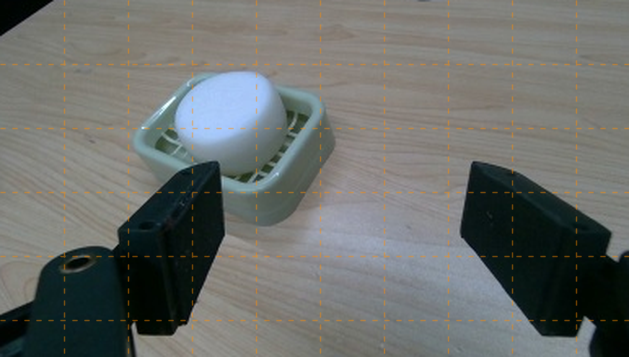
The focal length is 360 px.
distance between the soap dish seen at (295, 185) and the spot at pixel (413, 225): 7.1 cm.
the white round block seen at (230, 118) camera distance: 20.0 cm.
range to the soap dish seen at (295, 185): 21.0 cm.
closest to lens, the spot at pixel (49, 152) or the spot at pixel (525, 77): The spot at pixel (525, 77).
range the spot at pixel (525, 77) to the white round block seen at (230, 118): 20.4 cm.
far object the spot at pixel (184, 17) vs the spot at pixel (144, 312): The spot at pixel (184, 17).
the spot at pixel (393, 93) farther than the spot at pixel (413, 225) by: 6.5 cm.
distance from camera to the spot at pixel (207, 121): 20.1 cm.
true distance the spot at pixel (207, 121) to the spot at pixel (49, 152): 19.8 cm.
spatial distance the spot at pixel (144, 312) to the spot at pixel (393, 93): 23.2 cm.
